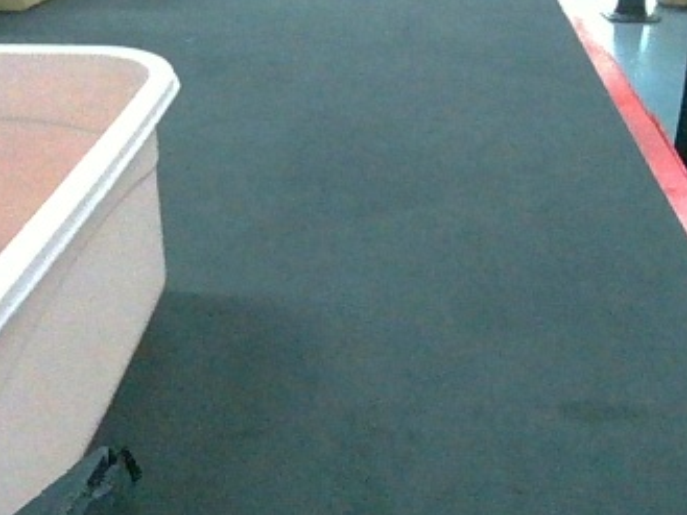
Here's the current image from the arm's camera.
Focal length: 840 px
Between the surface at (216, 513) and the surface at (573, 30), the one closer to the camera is the surface at (216, 513).
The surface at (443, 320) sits 50.9 centimetres from the camera.
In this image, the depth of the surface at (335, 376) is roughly 46.2 centimetres.
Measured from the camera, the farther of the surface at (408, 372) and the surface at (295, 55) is the surface at (295, 55).
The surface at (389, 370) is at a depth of 46.5 centimetres.
